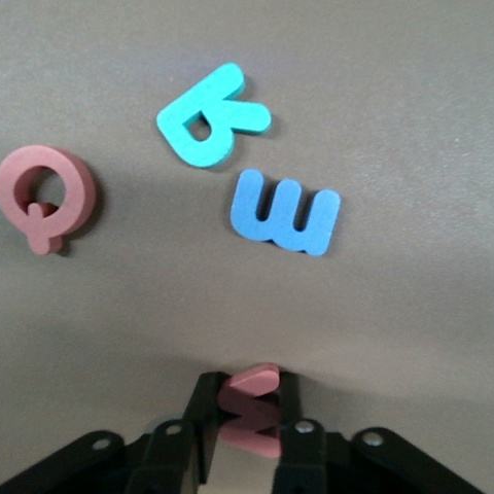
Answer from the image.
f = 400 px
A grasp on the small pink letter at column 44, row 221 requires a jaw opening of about 0.03 m.
